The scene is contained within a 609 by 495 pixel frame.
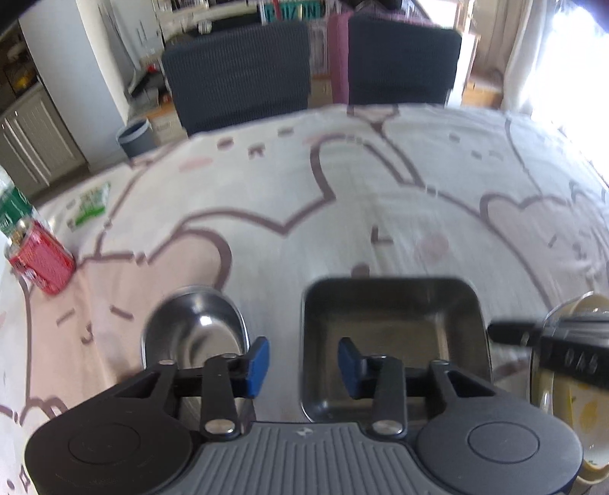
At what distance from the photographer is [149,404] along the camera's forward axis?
0.063 m

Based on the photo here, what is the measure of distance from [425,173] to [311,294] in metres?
0.236

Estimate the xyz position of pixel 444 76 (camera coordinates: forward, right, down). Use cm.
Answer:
(69.9, 48.3, -68.8)

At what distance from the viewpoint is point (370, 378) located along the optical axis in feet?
0.316

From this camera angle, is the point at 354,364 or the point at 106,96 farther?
the point at 106,96

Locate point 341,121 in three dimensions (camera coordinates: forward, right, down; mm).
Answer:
(375, 57, -233)

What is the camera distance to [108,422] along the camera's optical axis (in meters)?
0.051

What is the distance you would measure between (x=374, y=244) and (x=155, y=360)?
0.220 m

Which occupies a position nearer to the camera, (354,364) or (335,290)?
(354,364)

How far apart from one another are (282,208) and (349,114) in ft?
0.711

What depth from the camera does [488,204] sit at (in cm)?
29.2

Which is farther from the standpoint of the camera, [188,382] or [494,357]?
[494,357]

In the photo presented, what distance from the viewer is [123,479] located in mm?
36

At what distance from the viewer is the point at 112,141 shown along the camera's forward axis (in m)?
1.503

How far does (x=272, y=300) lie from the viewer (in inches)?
9.73

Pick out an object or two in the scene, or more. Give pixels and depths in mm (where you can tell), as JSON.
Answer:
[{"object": "grey bin", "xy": [137, 137], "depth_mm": 1382}, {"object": "round steel bowl", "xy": [196, 335], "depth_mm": 224}, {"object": "small green packet", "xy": [89, 205], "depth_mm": 327}, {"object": "red soda can", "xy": [39, 262]}, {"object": "tray", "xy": [392, 335], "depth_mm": 225}]

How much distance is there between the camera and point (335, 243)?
0.272 meters

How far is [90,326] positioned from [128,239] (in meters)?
0.113
